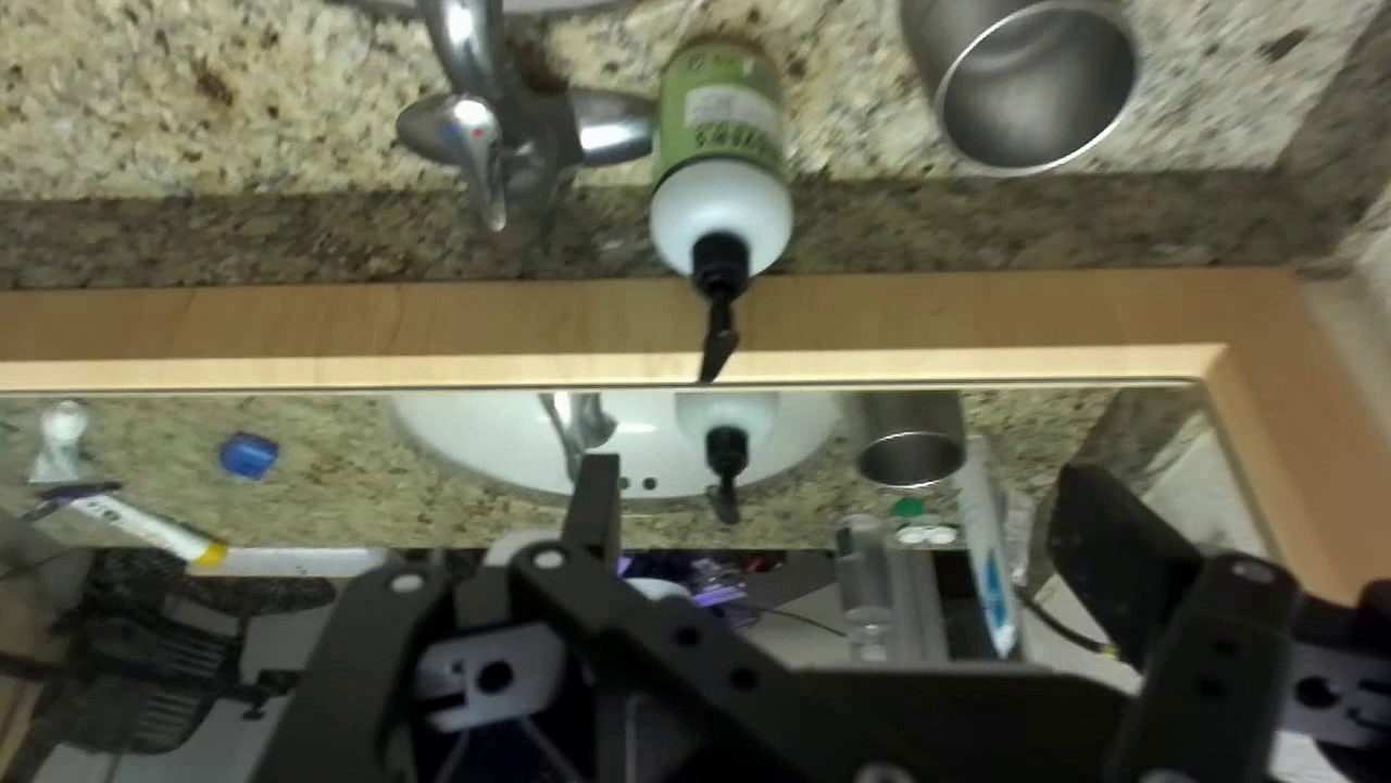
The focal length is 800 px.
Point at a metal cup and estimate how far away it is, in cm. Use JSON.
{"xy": [1039, 87], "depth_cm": 40.9}
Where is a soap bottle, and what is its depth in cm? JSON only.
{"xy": [722, 164], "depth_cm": 35.9}
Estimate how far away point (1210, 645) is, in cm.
9.1
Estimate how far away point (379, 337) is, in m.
0.44
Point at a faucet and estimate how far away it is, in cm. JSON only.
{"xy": [478, 120], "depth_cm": 32.8}
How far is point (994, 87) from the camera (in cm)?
41.4
